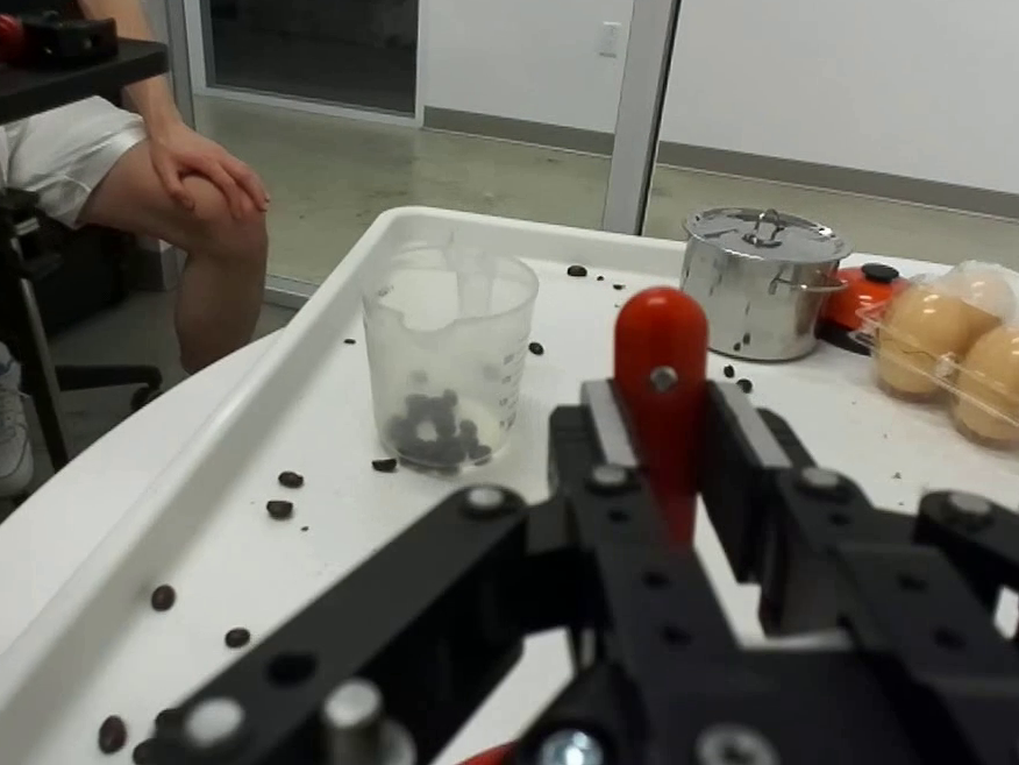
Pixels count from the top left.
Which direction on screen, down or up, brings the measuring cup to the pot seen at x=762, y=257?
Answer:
Up
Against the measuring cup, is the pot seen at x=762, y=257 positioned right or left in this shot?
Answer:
Right
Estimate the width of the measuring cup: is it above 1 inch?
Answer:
Yes
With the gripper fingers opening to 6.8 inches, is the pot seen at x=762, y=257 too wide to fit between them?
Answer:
No
